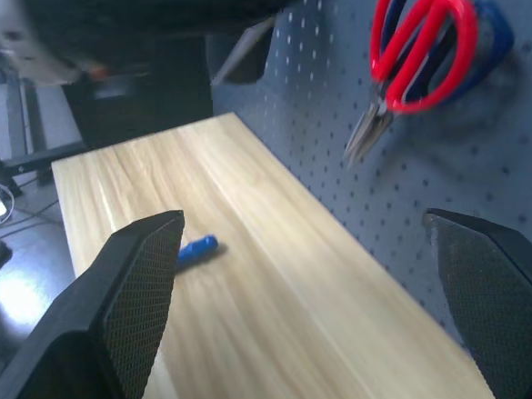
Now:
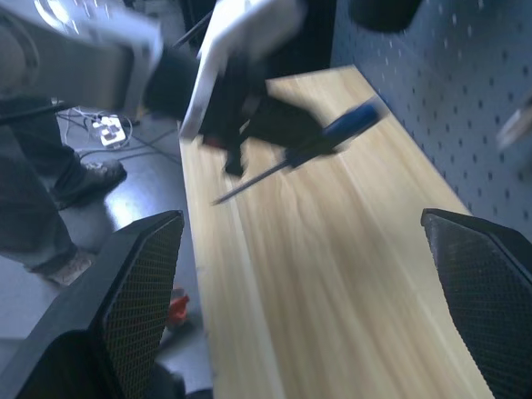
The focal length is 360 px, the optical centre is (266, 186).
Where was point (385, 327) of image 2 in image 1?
[285, 349]
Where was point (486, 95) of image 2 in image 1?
[334, 127]
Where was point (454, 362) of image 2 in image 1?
[348, 366]
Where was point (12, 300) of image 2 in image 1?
out of view
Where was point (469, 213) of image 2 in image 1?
[345, 229]
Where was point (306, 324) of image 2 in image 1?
[211, 366]
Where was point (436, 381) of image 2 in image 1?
[336, 388]
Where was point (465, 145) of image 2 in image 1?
[329, 171]
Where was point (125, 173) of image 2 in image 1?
[10, 251]
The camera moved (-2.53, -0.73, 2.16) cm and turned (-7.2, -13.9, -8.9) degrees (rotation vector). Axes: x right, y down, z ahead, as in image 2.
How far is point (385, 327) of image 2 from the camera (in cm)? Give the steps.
Match in image 1: (285, 349)
Lens distortion: small
Without the rotation = (285, 349) rotated by (7.2, 13.9, 8.9) degrees = (350, 309)
Shift in x = 350 − 385 = -35 px
Pixels from centre = 350 − 266 = 84 px
Depth = (focal length × move right − pixels from centre × move ahead) ÷ shift = (360 × (-2.53) − 84 × 2.16) ÷ (-35) = (-910.8 − 181.44) ÷ (-35) = -1092.24 ÷ (-35) = 31.2 cm
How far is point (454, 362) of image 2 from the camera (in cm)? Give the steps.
Match in image 1: (348, 366)
Lens distortion: small
Without the rotation = (348, 366) rotated by (7.2, 13.9, 8.9) degrees = (412, 341)
Shift in x = 412 − 454 = -42 px
Pixels from centre = 412 − 266 = 146 px
Depth = (focal length × move right − pixels from centre × move ahead) ÷ shift = (360 × (-2.53) − 146 × 2.16) ÷ (-42) = (-910.8 − 315.36) ÷ (-42) = -1226.16 ÷ (-42) = 29.2 cm
